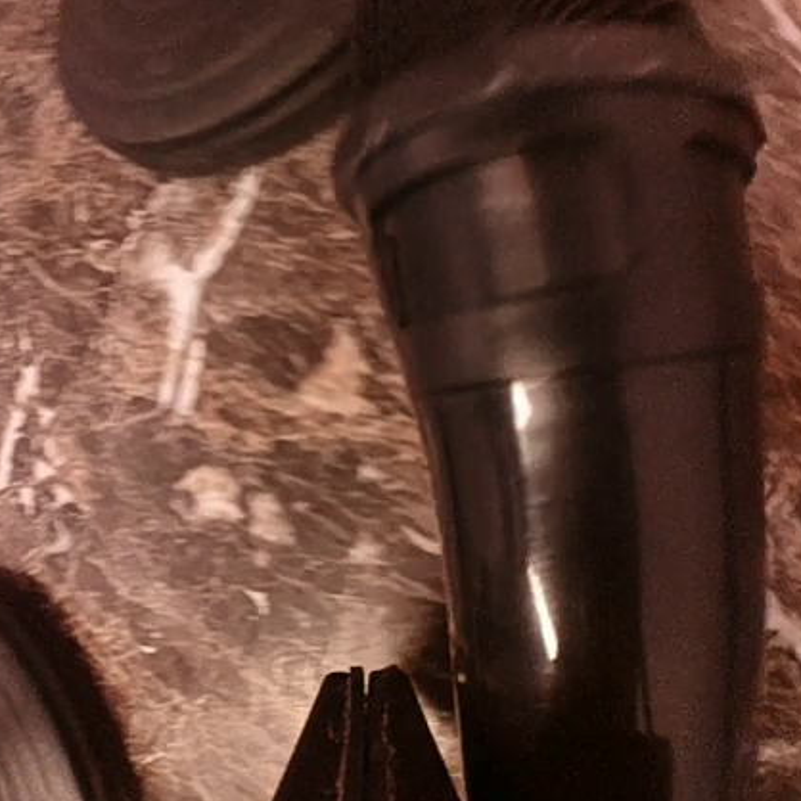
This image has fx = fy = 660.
fingers-to-clip stand at (18, 731) vertical offset, tool frame (millimetres) ... down: 46
the black microphone at (545, 160) separation from fingertips (millimetres) ... 82
remaining gripper advance to the clip stand at (18, 731) (millimetres) ... 13
